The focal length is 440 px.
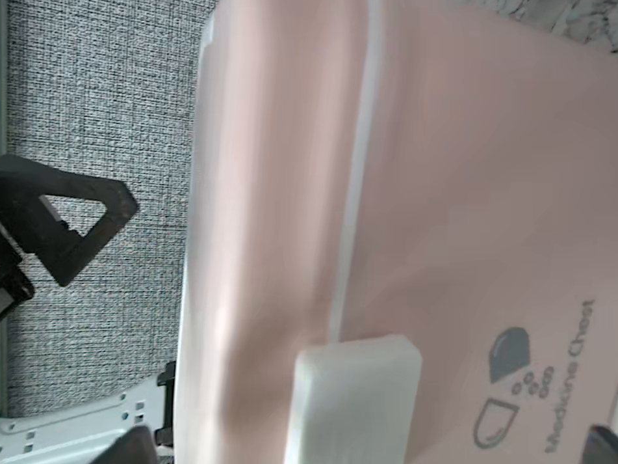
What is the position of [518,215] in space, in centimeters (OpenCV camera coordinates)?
(5.9, -0.4, 11.5)

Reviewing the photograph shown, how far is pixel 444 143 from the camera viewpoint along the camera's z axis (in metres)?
0.100

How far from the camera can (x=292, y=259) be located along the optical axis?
9.8cm

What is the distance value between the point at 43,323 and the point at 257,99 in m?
0.745

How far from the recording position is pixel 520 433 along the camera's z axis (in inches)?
5.62

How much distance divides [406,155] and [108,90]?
65.9 centimetres

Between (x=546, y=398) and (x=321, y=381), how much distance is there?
91mm

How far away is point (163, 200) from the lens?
28.12 inches

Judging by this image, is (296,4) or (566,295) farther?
(566,295)

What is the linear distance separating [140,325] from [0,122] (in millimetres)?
329

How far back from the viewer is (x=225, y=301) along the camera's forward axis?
3.92 inches

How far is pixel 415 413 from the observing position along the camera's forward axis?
0.401 ft

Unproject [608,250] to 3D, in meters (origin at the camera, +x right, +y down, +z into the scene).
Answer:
(0.100, 0.006, 0.133)

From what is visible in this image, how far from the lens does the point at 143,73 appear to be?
0.663m

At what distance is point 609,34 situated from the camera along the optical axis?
0.550 ft

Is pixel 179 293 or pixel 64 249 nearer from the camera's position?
pixel 64 249

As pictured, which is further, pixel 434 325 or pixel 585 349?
pixel 585 349
